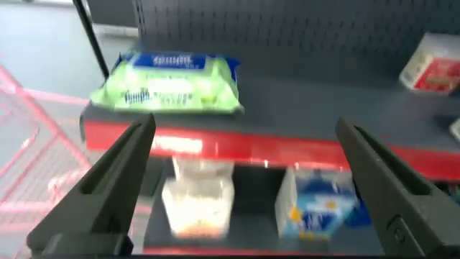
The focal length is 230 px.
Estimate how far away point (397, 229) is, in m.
0.082
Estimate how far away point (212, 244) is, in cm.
63.7
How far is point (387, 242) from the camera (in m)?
0.087
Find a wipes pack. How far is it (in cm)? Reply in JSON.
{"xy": [169, 83], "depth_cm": 31.4}
